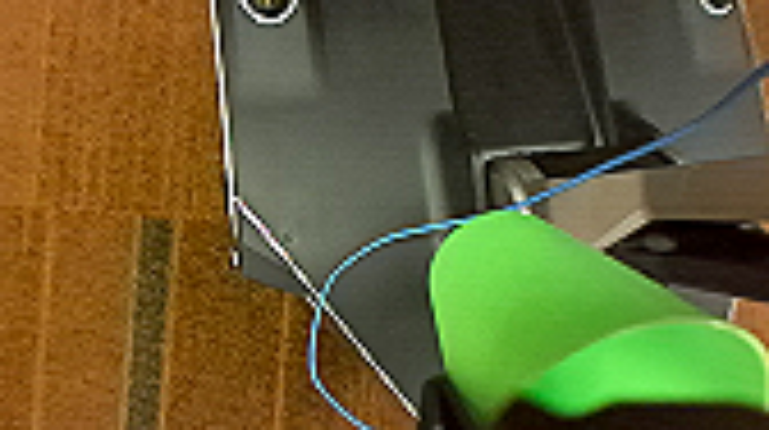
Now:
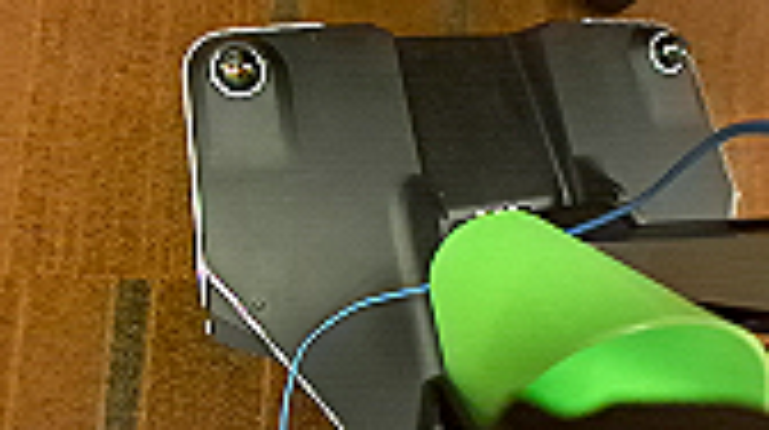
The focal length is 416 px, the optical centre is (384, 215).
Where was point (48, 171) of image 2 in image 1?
[70, 106]
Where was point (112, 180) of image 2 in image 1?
[134, 117]
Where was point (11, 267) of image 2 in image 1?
[37, 201]
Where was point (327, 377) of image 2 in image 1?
[355, 308]
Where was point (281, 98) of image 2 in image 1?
[312, 27]
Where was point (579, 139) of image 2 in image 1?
[616, 83]
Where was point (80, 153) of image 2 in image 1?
[101, 88]
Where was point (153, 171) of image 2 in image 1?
[174, 109]
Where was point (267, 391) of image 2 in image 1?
[286, 331]
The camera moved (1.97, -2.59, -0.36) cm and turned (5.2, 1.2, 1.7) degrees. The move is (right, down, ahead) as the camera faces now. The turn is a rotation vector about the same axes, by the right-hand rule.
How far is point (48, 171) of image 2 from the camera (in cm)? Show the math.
In image 1: (70, 106)
Lens distortion: small
With the camera's turn undone = (70, 106) rotated by (-5.2, -1.2, -1.7) degrees = (60, 153)
Parallax in y = 153 - 171 = -18 px
Pixels from centre = 153 - 215 = -62 px
Depth = (focal length * move down - pixels from centre * move ahead) / parallax = (416 * (-2.59) - (-62) * (-0.36)) / (-18) = (-1077.44 - 22.32) / (-18) = -1099.76 / (-18) = 61.1 cm
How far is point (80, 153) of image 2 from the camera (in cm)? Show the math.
In image 1: (101, 88)
Lens distortion: small
With the camera's turn undone = (101, 88) rotated by (-5.2, -1.2, -1.7) degrees = (92, 135)
Parallax in y = 135 - 153 = -18 px
Pixels from centre = 135 - 215 = -80 px
Depth = (focal length * move down - pixels from centre * move ahead) / parallax = (416 * (-2.59) - (-80) * (-0.36)) / (-18) = (-1077.44 - 28.8) / (-18) = -1106.24 / (-18) = 61.5 cm
